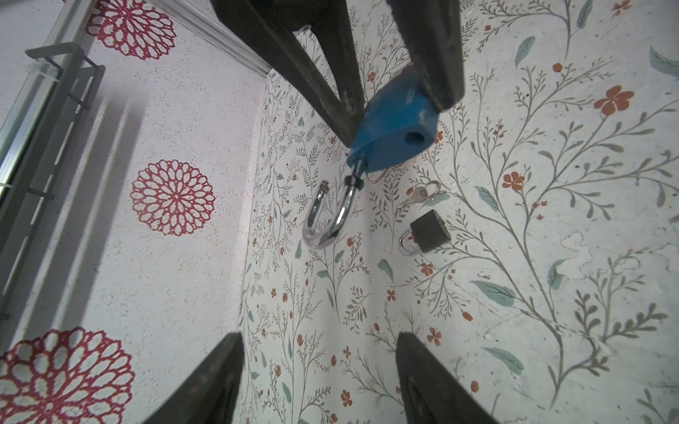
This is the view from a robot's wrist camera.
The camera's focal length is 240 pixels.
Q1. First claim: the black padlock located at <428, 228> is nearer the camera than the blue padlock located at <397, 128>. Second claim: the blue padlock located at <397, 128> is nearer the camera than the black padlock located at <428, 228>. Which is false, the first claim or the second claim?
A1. The first claim.

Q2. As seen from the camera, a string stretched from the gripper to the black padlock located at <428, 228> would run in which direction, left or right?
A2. Right.

